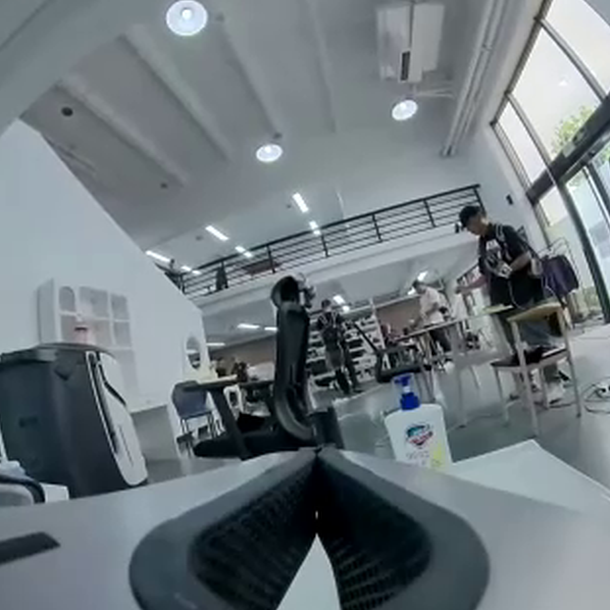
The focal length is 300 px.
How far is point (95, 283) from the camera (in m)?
2.800
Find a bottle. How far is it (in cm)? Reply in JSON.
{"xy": [418, 428], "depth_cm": 42.1}
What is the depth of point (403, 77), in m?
4.079
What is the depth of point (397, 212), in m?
6.468
